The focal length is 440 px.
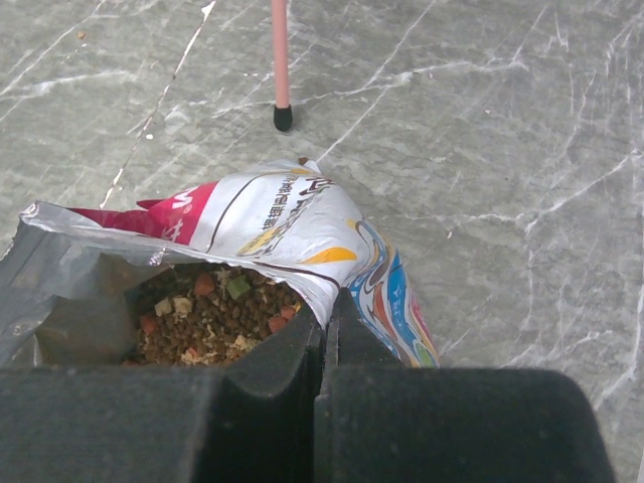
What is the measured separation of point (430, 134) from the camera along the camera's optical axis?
0.475m

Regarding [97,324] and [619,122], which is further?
[619,122]

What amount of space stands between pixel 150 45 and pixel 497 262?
440 millimetres

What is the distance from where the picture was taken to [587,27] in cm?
51.1

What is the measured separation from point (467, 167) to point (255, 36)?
277 millimetres

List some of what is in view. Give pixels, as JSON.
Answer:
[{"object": "printed bag", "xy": [286, 216]}]

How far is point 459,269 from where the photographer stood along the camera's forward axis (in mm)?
448

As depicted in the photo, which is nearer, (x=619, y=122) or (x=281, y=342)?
(x=281, y=342)

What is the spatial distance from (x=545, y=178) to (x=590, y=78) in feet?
0.476

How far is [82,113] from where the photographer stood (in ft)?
1.521

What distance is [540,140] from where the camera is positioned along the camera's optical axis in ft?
1.574

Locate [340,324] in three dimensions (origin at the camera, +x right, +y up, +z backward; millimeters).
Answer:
(5, -20, -104)

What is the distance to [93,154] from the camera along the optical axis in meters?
0.455

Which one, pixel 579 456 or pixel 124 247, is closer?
pixel 579 456

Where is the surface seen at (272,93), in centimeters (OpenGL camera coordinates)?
(-5.3, 16.1, -47.7)

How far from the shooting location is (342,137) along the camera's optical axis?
1.543 feet

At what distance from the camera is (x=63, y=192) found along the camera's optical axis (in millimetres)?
447

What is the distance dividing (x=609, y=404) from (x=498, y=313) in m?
0.145
